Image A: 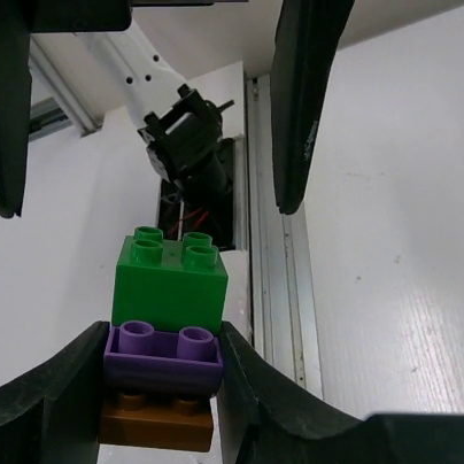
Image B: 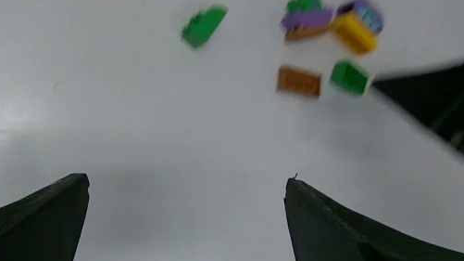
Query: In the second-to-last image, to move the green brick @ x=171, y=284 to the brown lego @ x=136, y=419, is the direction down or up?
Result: down
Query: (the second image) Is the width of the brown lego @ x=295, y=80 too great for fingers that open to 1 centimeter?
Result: yes
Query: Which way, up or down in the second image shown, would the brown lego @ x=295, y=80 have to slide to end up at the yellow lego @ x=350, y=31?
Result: up
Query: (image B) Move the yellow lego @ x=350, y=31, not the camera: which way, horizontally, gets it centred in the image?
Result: left
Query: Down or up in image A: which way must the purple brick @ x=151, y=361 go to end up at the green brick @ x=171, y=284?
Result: up
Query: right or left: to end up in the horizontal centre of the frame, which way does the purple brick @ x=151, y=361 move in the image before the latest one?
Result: right
